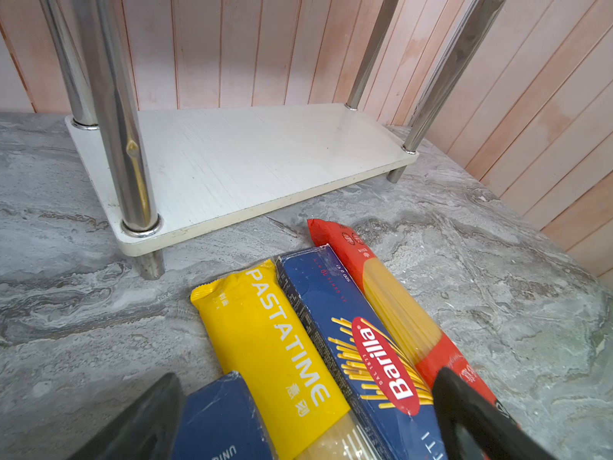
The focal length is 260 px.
* **the point at (52, 406) depth (inches):** 7.0
* **nearest to cam (the point at (17, 350)|the point at (216, 255)):** point at (17, 350)
* **the point at (433, 394) depth value (inches):** 3.7
* **the point at (17, 23) depth estimate (inches):** 13.4
* **farther from viewpoint the point at (466, 348) vs the point at (6, 389):** point at (466, 348)
* **distance the point at (466, 348) to the point at (17, 23) (inches):** 27.1
